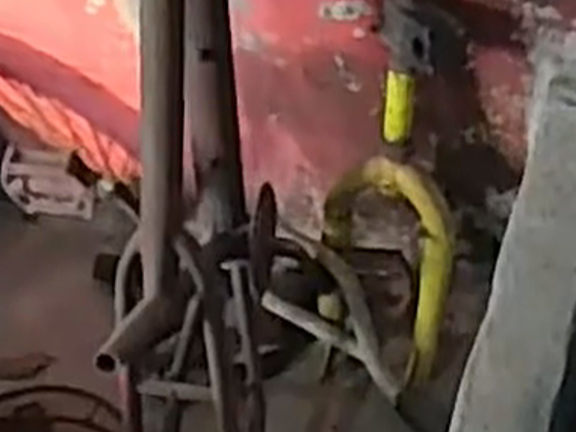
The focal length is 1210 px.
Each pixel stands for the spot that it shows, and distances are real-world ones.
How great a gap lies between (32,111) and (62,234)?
0.177 m

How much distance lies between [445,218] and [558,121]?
208 mm

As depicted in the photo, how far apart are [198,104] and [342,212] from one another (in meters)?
0.270

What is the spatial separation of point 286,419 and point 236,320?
0.690ft

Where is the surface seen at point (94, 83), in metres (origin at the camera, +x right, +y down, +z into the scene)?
(-0.233, -0.159, 1.527)

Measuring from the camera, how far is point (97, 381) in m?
1.529

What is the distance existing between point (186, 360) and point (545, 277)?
1.376ft

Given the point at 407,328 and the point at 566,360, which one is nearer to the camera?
the point at 566,360

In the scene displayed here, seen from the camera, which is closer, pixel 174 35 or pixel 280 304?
pixel 174 35

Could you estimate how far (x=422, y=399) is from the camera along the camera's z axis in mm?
1432

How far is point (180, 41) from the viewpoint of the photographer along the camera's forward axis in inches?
41.94

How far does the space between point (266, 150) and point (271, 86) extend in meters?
0.102

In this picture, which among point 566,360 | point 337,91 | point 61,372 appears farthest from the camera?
point 61,372

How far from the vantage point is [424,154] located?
1376 mm

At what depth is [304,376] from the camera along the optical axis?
4.871ft

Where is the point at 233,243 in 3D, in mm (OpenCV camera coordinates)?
(-55, 30, 1262)

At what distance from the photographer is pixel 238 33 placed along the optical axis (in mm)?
1344

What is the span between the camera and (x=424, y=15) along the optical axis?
1.194 m

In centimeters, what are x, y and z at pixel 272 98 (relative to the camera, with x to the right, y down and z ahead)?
(-1.6, -13.5, 143.6)

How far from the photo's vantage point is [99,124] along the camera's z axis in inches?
62.88

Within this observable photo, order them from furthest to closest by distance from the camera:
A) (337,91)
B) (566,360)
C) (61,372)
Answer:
(61,372), (337,91), (566,360)

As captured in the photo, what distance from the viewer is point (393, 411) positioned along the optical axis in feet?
4.758
